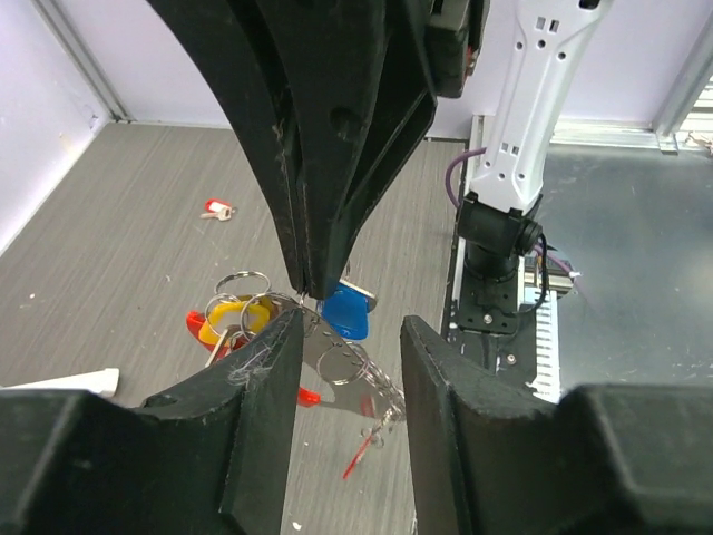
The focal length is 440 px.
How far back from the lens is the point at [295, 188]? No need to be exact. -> About 5 in.
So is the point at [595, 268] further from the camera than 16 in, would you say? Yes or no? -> Yes.
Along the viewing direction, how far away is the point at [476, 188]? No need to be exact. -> About 18 in.
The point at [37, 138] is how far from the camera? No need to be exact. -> About 30 in.
